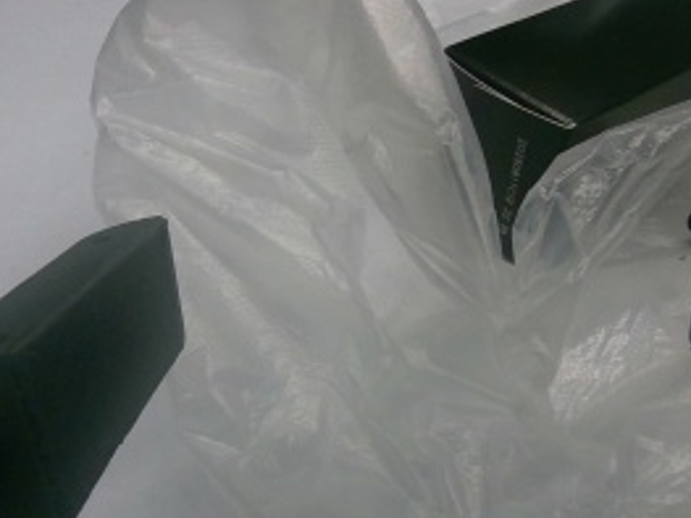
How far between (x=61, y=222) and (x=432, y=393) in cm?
15.1

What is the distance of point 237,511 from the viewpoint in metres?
0.141

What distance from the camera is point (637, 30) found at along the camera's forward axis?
0.163m

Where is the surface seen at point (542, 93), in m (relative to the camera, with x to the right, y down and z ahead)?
(0.050, -0.042, 0.141)

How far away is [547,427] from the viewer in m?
0.138

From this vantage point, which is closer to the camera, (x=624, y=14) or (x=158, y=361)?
(x=158, y=361)

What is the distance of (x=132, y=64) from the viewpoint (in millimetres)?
146

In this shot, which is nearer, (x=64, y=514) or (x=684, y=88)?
(x=64, y=514)

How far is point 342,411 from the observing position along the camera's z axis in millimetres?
144

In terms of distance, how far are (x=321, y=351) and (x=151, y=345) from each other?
0.066 m

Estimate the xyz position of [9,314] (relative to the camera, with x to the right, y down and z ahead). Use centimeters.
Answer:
(-3.8, 0.6, 6.9)

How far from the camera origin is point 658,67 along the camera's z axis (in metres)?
0.149

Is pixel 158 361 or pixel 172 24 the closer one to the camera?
pixel 158 361

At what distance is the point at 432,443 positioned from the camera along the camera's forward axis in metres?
0.139

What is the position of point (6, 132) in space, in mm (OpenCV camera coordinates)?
(-144, -54, 256)

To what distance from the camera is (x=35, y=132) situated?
25.5cm

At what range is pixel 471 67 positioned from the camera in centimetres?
15.2

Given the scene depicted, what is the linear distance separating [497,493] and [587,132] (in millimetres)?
89

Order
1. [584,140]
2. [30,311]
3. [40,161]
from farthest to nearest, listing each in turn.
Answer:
[40,161], [584,140], [30,311]

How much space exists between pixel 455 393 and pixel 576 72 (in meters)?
0.091

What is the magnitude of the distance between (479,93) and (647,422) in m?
0.095

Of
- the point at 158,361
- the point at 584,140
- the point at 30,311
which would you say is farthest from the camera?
the point at 584,140

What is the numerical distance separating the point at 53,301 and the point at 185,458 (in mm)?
93
